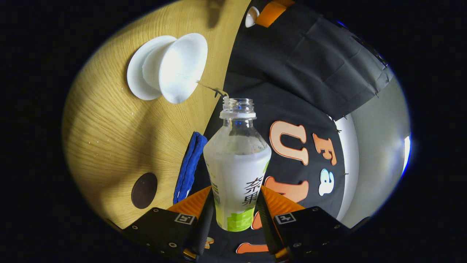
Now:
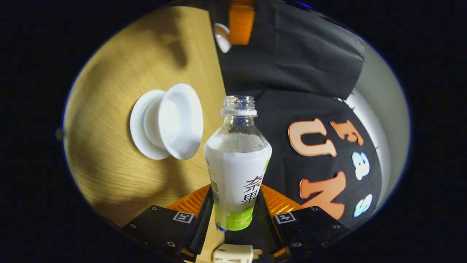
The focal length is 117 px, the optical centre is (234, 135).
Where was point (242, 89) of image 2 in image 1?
[244, 73]
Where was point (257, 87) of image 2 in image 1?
[258, 76]
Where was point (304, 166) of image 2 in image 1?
[275, 164]
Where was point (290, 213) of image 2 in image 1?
on the gripper
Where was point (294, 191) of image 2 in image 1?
hidden
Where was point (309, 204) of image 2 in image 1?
hidden
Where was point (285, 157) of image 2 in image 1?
hidden
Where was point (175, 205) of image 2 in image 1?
on the gripper
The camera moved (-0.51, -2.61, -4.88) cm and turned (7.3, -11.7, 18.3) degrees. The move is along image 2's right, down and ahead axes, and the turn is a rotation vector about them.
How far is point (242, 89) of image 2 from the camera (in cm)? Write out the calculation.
In image 1: (244, 73)
Lens distortion: too large to triangulate
Depth ≈ 78.2 cm
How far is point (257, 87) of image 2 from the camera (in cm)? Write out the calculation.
In image 1: (258, 76)
Lens distortion: too large to triangulate
Depth ≈ 76.5 cm
